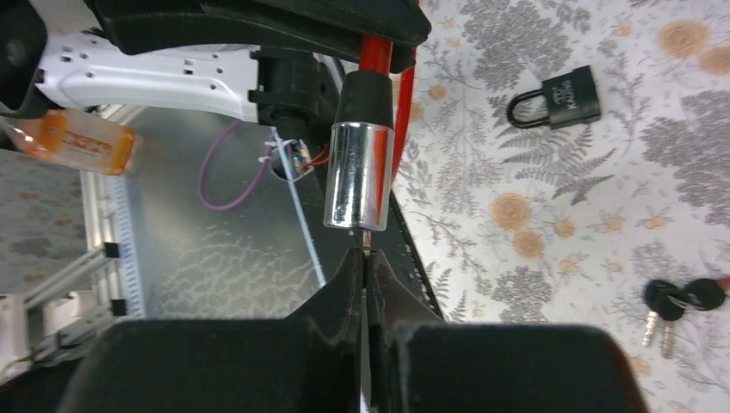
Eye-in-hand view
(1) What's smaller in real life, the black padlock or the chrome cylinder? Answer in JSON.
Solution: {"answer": "chrome cylinder"}
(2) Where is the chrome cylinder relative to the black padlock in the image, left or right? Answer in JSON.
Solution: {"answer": "left"}
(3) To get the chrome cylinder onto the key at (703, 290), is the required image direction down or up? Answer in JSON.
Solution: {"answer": "down"}
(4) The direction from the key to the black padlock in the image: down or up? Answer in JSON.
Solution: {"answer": "up"}
